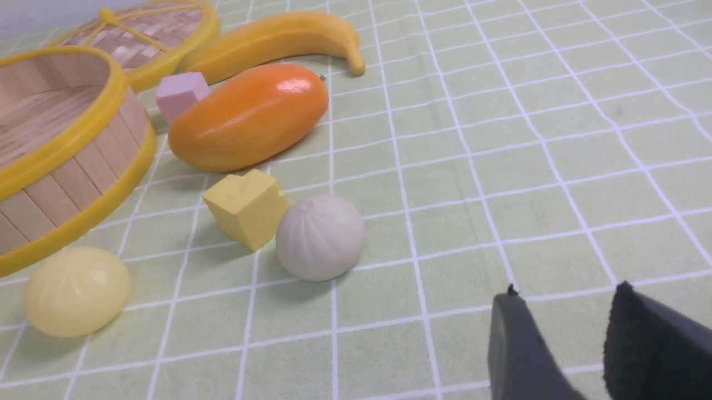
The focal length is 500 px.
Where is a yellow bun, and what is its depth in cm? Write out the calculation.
Location: (78, 288)
Endpoints: (77, 246), (77, 336)
Span in the image = 336 - 246 = 90 px
True span: about 5.1 cm
Distance = focal length * true span / span in the image = 500 * 5.1 / 90 = 28.3 cm
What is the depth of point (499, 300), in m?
0.107
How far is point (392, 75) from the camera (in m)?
0.446
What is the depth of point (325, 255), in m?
0.271
